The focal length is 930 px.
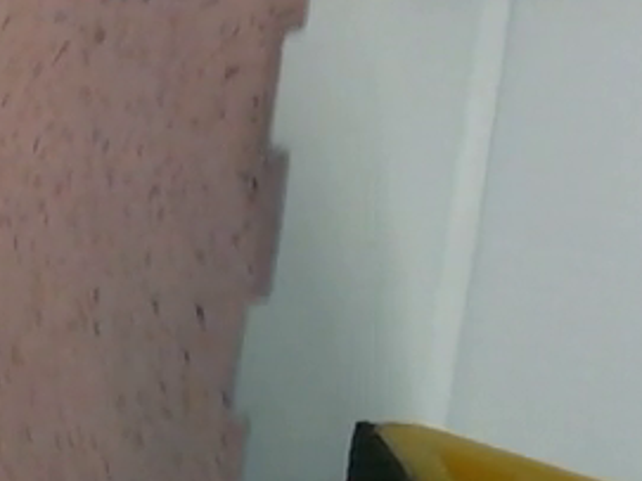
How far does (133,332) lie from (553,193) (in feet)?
0.343

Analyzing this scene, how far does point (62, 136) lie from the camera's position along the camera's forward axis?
0.767ft

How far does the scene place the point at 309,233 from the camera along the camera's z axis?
0.515 feet

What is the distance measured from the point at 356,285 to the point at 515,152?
0.043 meters

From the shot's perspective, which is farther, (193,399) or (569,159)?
(193,399)

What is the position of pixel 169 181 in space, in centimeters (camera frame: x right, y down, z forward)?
(-3.6, -1.4, 22.0)

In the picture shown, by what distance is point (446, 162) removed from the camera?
0.607 ft

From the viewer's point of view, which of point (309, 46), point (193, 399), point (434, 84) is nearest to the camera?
point (309, 46)

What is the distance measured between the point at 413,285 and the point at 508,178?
2.8 cm

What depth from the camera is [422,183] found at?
17.9 cm

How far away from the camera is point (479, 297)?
0.190 meters

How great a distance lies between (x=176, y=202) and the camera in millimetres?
220

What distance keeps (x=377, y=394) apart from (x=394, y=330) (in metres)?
0.012

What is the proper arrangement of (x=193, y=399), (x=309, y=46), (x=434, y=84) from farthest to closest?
(x=193, y=399)
(x=434, y=84)
(x=309, y=46)

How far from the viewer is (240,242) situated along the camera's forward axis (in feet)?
0.698

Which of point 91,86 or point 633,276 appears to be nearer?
point 633,276

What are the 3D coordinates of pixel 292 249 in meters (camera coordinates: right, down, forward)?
(-0.005, 0.001, 0.156)

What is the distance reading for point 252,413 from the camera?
0.523 ft

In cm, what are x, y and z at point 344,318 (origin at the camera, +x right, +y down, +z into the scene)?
(0.4, 1.3, 16.8)

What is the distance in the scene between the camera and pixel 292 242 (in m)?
0.156

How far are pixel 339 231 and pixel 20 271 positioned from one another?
0.118 m

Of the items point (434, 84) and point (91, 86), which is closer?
point (434, 84)
